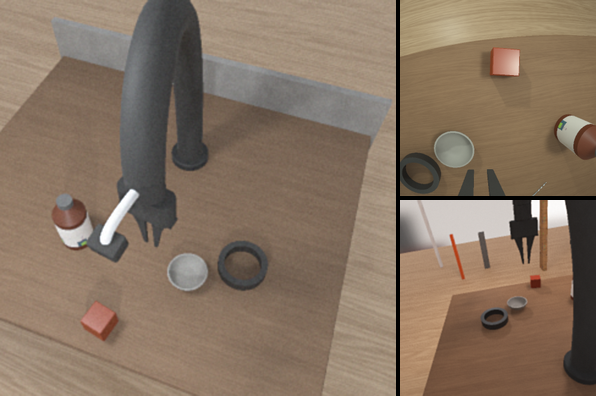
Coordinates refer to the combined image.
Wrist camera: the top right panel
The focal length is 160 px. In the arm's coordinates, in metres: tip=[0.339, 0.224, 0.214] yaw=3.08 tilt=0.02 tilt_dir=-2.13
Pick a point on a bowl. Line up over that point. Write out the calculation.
Bowl: at (454, 149)
Spot straight below the gripper: (477, 125)
Offset right in the image: about -0.049 m
Offset up in the image: about -0.051 m
Image right, in the arm's axes = (cos(yaw), sin(yaw)) = (cos(3.08), sin(3.08)) = (-0.998, 0.062)
Image up, in the arm's axes = (-sin(yaw), cos(yaw)) = (-0.062, -0.998)
Move = offset right * image right + offset up * image up = -0.049 * (-0.998, 0.062) + (-0.051) * (-0.062, -0.998) = (0.052, 0.048) m
Target = tip + move = (0.339, 0.224) + (0.052, 0.048) = (0.391, 0.272) m
Length of the move = sqrt(0.052^2 + 0.048^2) = 0.071 m
Already lined up (within 0.02 m)? 0.071 >= 0.02, so no
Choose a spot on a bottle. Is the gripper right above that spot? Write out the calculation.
Bottle: at (581, 137)
Spot straight below the gripper: (477, 125)
Offset right in the image: about 0.175 m
Offset up in the image: about 0.002 m
Image right, in the arm's axes = (cos(yaw), sin(yaw)) = (cos(3.08), sin(3.08)) = (-0.998, 0.062)
Image up, in the arm's axes = (-sin(yaw), cos(yaw)) = (-0.062, -0.998)
Move = offset right * image right + offset up * image up = 0.175 * (-0.998, 0.062) + 0.002 * (-0.062, -0.998) = (-0.175, 0.009) m
Target = tip + move = (0.339, 0.224) + (-0.175, 0.009) = (0.164, 0.233) m
Length of the move = sqrt((-0.175)^2 + 0.009^2) = 0.175 m
Lined up (within 0.02 m)? 0.175 >= 0.02, so no
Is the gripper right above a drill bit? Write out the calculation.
Drill bit: at (536, 192)
Spot straight below the gripper: (477, 125)
Offset right in the image: about 0.153 m
Offset up in the image: about -0.186 m
Image right, in the arm's axes = (cos(yaw), sin(yaw)) = (cos(3.08), sin(3.08)) = (-0.998, 0.062)
Image up, in the arm's axes = (-sin(yaw), cos(yaw)) = (-0.062, -0.998)
Move = offset right * image right + offset up * image up = 0.153 * (-0.998, 0.062) + (-0.186) * (-0.062, -0.998) = (-0.141, 0.195) m
Target = tip + move = (0.339, 0.224) + (-0.141, 0.195) = (0.198, 0.419) m
Length of the move = sqrt((-0.141)^2 + 0.195^2) = 0.241 m
Lined up (within 0.02 m)? 0.241 >= 0.02, so no
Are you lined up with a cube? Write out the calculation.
Cube: at (505, 62)
Spot straight below the gripper: (477, 125)
Offset right in the image: about 0.045 m
Offset up in the image: about 0.122 m
Image right, in the arm's axes = (cos(yaw), sin(yaw)) = (cos(3.08), sin(3.08)) = (-0.998, 0.062)
Image up, in the arm's axes = (-sin(yaw), cos(yaw)) = (-0.062, -0.998)
Move = offset right * image right + offset up * image up = 0.045 * (-0.998, 0.062) + 0.122 * (-0.062, -0.998) = (-0.052, -0.119) m
Target = tip + move = (0.339, 0.224) + (-0.052, -0.119) = (0.287, 0.105) m
Length of the move = sqrt((-0.052)^2 + (-0.119)^2) = 0.130 m
Lined up (within 0.02 m)? 0.130 >= 0.02, so no
